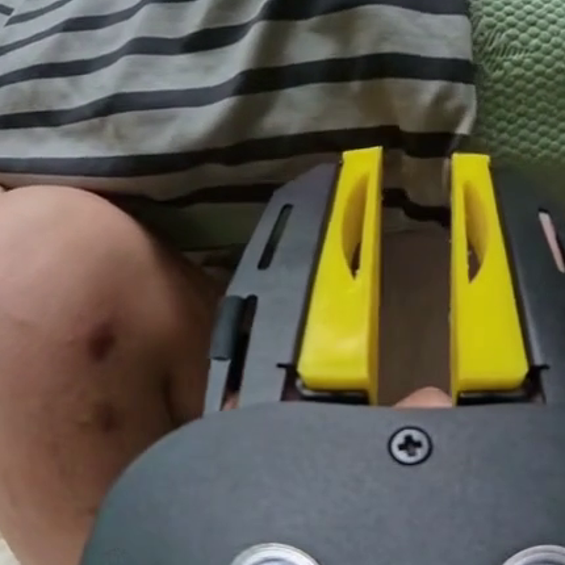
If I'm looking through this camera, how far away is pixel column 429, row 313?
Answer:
Maybe 56.7 centimetres.
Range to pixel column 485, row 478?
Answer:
It's 4.5 centimetres away.
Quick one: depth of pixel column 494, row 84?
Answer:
14.6 centimetres or so.
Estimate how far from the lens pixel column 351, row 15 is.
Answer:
Approximately 13.7 centimetres.
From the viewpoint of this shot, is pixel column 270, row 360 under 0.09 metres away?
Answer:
Yep
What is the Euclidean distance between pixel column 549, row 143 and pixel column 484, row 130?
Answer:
About 4.1 centimetres.
